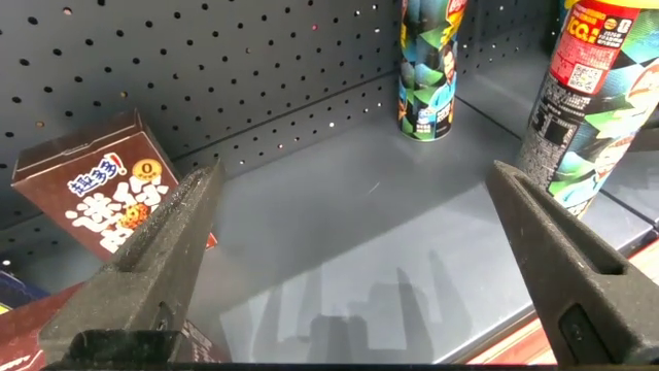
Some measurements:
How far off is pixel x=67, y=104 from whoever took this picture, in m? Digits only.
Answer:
0.29
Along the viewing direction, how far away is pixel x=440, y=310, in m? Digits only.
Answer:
0.28
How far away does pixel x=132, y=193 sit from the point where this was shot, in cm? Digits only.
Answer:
27
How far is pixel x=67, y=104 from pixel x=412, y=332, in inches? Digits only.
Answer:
14
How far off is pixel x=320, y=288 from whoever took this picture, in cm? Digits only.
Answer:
30
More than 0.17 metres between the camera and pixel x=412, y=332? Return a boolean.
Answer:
true
